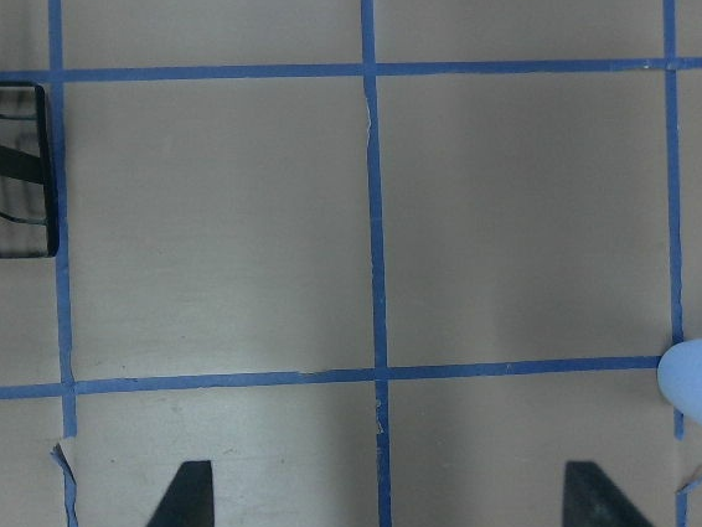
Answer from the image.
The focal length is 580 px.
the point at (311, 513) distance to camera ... 17.6 inches
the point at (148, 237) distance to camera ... 17.3 inches
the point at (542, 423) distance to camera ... 18.1 inches
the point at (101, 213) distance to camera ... 17.2 inches
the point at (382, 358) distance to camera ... 17.8 inches
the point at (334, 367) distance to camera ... 17.7 inches
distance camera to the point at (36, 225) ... 17.0 inches
